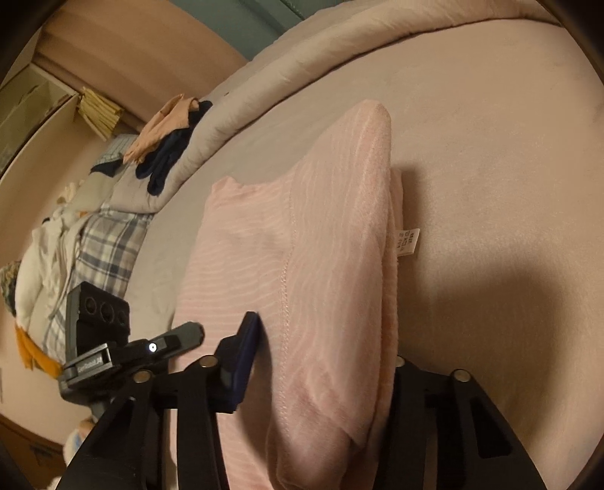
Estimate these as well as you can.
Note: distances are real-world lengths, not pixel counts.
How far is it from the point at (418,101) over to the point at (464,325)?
Around 15.3 centimeters, point to point.

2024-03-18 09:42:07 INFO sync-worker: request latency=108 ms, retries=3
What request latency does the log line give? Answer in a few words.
108 ms

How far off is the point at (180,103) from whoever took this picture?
41.9 centimeters.

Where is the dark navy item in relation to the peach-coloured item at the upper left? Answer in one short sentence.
The navy item is right next to the peach-coloured one.

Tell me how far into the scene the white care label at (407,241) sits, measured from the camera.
The white care label at (407,241) sits about 9.6 centimeters away.

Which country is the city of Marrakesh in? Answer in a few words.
Morocco

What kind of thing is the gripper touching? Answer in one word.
Cloth

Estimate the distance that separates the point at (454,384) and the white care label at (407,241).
approx 6.4 centimeters

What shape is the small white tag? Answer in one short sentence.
The tag is roughly rectangular.

